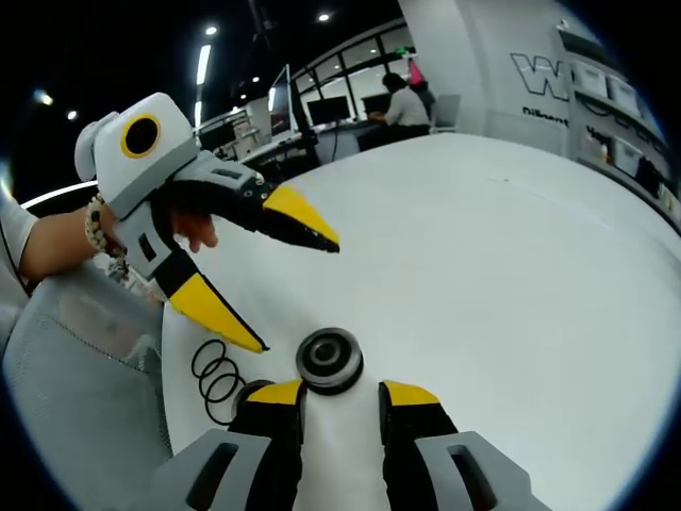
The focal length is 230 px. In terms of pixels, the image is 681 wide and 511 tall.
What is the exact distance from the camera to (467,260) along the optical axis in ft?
0.624

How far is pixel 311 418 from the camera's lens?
0.117m

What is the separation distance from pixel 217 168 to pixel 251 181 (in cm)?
3.2

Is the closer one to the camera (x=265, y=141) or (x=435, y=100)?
(x=435, y=100)

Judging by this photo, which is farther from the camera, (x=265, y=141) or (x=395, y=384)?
(x=265, y=141)

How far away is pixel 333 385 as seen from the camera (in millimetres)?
119

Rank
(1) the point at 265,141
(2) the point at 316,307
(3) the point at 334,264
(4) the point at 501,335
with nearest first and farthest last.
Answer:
(4) the point at 501,335 → (2) the point at 316,307 → (3) the point at 334,264 → (1) the point at 265,141

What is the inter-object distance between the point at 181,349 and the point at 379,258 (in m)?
0.231

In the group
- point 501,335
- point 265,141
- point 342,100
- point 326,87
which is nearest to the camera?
point 501,335

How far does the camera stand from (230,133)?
8.906ft

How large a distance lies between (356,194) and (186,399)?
37.4 cm

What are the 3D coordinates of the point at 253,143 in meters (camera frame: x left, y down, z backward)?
(1.855, -2.681, -3.860)

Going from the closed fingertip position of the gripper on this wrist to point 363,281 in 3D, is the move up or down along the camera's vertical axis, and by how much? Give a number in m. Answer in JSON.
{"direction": "up", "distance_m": 0.053}

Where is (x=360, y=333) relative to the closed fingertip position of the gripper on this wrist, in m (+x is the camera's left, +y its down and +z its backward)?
(-0.008, -0.017, -0.035)

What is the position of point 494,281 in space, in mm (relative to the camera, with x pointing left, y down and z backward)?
(-130, 8, -163)

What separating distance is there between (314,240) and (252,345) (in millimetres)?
63

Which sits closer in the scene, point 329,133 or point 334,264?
point 334,264

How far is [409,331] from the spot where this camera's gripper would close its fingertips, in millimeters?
54

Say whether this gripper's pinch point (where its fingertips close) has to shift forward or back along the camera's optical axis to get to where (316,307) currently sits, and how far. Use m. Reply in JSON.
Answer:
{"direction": "forward", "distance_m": 0.066}

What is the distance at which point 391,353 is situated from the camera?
0.465ft

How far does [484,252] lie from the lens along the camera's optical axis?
0.192 m

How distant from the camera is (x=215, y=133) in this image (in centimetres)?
257.4

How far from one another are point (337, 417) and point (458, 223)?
0.239m

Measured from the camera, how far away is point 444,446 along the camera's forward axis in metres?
0.046

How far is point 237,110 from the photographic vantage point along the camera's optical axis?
12.772 ft

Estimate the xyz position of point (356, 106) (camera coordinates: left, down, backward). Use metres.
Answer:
(-0.247, -2.937, -3.214)

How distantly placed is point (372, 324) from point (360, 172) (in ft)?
1.350
